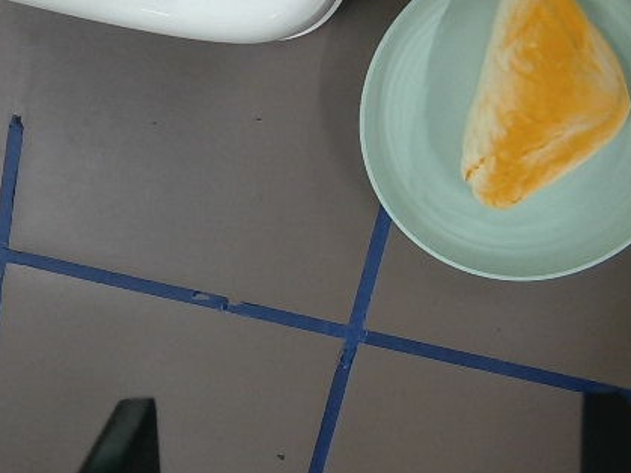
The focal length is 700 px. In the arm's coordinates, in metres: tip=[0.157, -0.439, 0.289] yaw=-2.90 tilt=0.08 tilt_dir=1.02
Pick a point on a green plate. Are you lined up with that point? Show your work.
Green plate: pixel (600, 208)
Where the gripper would land: (357, 181)
Gap right in the picture ≈ 0.150 m
Gap up in the picture ≈ -0.017 m
Picture right, in the arm's axes = (cos(yaw), sin(yaw)) = (cos(-2.90), sin(-2.90)) = (-0.971, -0.239)
Picture up, in the arm's axes = (-sin(yaw), cos(yaw)) = (0.239, -0.971)
Move = gap right · picture right + gap up · picture up = 0.150 · (-0.971, -0.239) + (-0.017) · (0.239, -0.971) = (-0.150, -0.019) m
Goal = tip + move = (0.157, -0.439) + (-0.150, -0.019) = (0.007, -0.458) m
Distance to move = √((-0.150)² + (-0.019)²) = 0.151 m
Lined up (within 0.02 m)? 0.151 ≥ 0.02, so no
